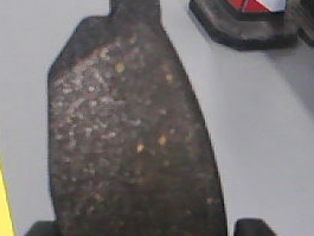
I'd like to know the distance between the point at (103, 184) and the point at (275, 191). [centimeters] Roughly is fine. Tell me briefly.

Approximately 152 cm.

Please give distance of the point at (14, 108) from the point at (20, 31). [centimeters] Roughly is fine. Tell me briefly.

Approximately 39 cm.

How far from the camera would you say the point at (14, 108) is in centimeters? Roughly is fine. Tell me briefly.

I'd say 162 cm.

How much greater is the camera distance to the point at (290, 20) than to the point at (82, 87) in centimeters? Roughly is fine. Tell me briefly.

206 cm farther.

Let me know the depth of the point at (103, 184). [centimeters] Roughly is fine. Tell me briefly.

Its depth is about 12 cm.

